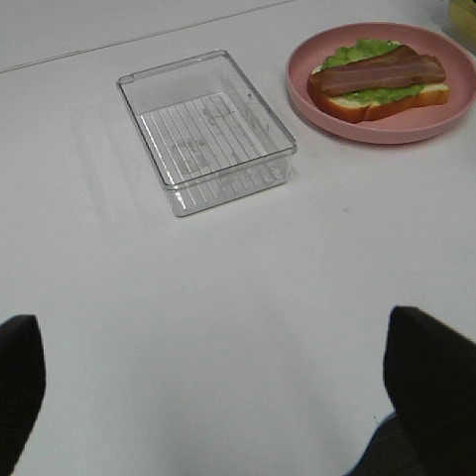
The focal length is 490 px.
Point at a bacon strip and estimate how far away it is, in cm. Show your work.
Pixel: (399, 68)
Opposite edges: (313, 79), (439, 61)
Size in the image = sqrt((439 - 313)^2 + (79 - 61)^2) = 127 px
Physical size: about 14.2 cm
Depth = focal length * physical size / size in the image = 490 * 14.2 / 127 = 54.8 cm
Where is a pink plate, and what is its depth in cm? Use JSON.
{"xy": [421, 123], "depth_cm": 53.1}
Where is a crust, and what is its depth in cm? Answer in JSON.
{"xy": [353, 113], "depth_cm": 52.8}
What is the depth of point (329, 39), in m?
0.619
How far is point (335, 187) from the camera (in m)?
0.485
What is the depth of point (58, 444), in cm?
34.2
